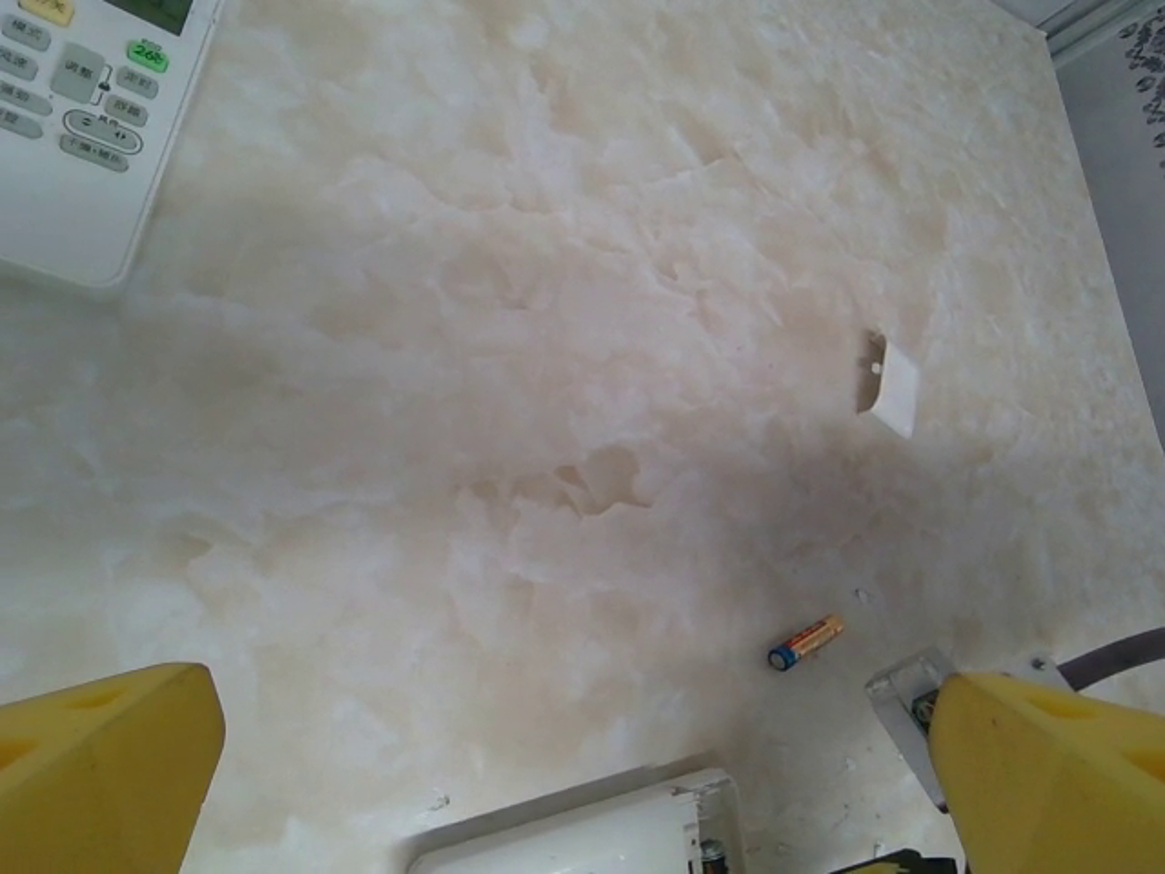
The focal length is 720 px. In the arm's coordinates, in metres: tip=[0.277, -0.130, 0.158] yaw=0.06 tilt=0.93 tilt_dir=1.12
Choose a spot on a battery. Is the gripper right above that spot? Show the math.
Battery: pixel (783, 656)
Where the gripper would land: (301, 686)
Offset right in the image ≈ 0.195 m
Offset up in the image ≈ 0.012 m
Image right, in the arm's axes = (cos(yaw), sin(yaw)) = (cos(0.06), sin(0.06)) = (0.998, 0.060)
Image up, in the arm's axes = (-sin(yaw), cos(yaw)) = (-0.060, 0.998)
Move = offset right × image right + offset up × image up = 0.195 × (0.998, 0.060) + 0.012 × (-0.060, 0.998) = (0.194, 0.024) m
Goal = tip + move = (0.277, -0.130) + (0.194, 0.024) = (0.471, -0.106) m
Distance to move = √(0.194² + 0.024²) = 0.195 m
Lined up (within 0.02 m)? 0.195 ≥ 0.02, so no
